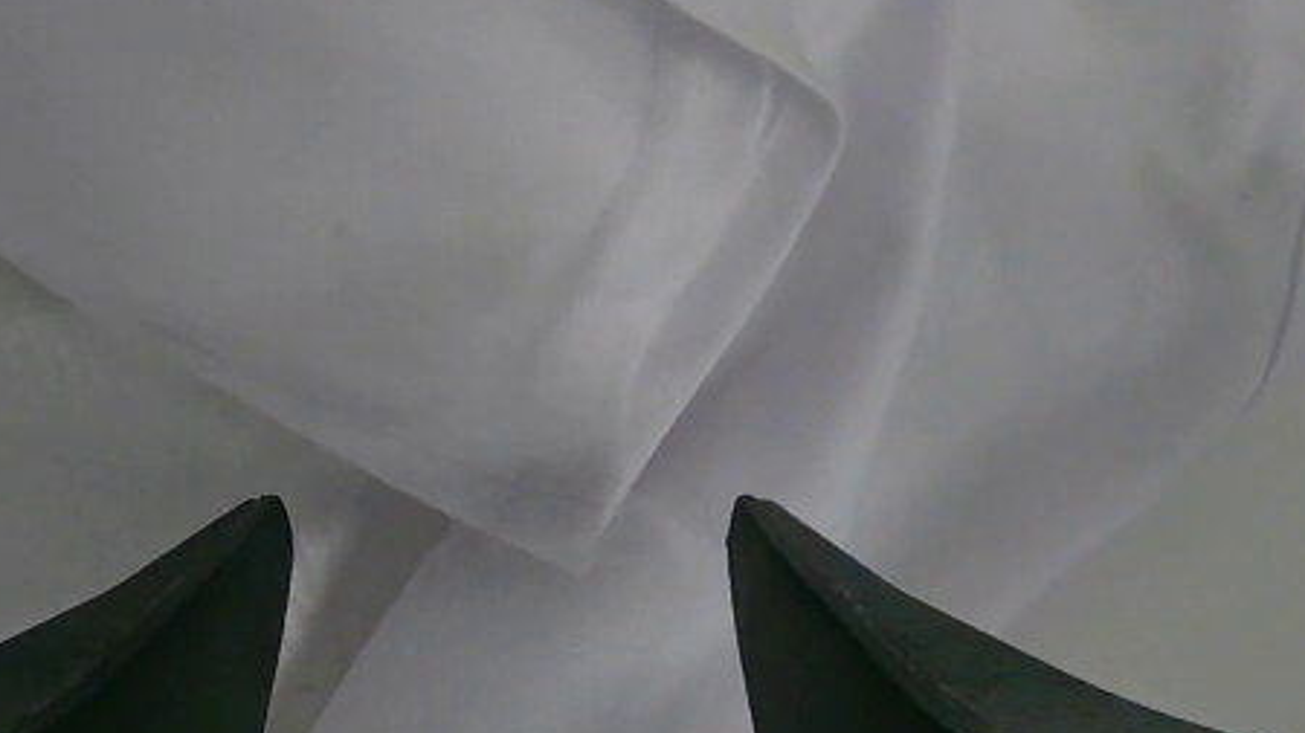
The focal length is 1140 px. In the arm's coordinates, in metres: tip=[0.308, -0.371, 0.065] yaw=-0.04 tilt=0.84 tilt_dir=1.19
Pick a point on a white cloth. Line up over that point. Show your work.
White cloth: at (630, 102)
Spot straight below the gripper: (404, 463)
Gap right in the picture ≈ 0.042 m
Gap up in the picture ≈ 0.064 m
Picture right, in the arm's axes = (cos(yaw), sin(yaw)) = (cos(-0.04), sin(-0.04)) = (0.999, -0.040)
Picture up, in the arm's axes = (-sin(yaw), cos(yaw)) = (0.040, 0.999)
Move = gap right × picture right + gap up × picture up = 0.042 × (0.999, -0.040) + 0.064 × (0.040, 0.999) = (0.045, 0.062) m
Target = tip + move = (0.308, -0.371) + (0.045, 0.062) = (0.353, -0.309) m
Length of the move = √(0.045² + 0.062²) = 0.077 m
Lined up before moving (within 0.02 m)? 0.077 ≥ 0.02, so no
